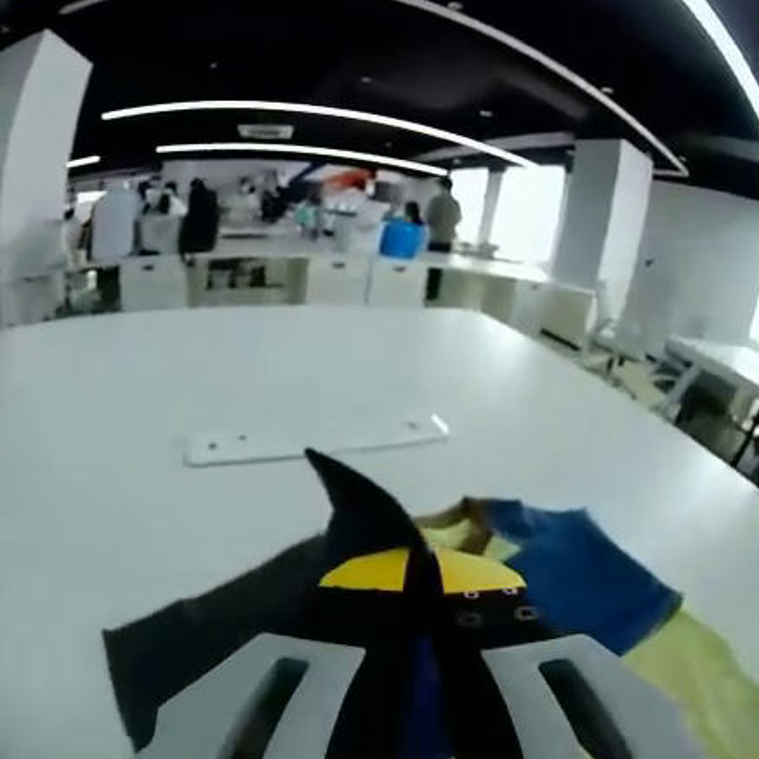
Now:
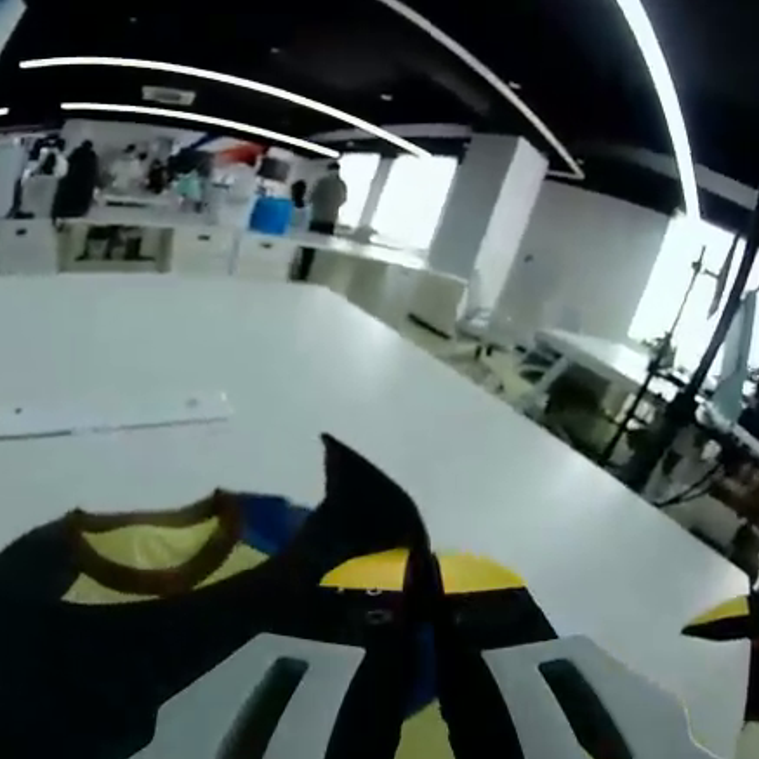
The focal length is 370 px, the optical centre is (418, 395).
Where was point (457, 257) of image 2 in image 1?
[580, 268]
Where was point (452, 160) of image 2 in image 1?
[559, 168]
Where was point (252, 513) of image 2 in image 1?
[496, 516]
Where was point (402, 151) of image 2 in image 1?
[509, 164]
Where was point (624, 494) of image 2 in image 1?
[755, 494]
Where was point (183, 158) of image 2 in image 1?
[292, 189]
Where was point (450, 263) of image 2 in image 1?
[574, 274]
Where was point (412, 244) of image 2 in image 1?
[533, 256]
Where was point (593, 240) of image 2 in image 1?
[706, 240]
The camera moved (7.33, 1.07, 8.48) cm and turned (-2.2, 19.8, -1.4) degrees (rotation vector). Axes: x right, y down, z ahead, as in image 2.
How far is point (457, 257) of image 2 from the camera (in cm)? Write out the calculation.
Match in image 1: (580, 268)
Lens distortion: too large to triangulate
Depth by eye ≈ 412.3 cm
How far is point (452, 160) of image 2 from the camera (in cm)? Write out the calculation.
Match in image 1: (559, 168)
Lens distortion: too large to triangulate
Depth by eye ≈ 459.7 cm
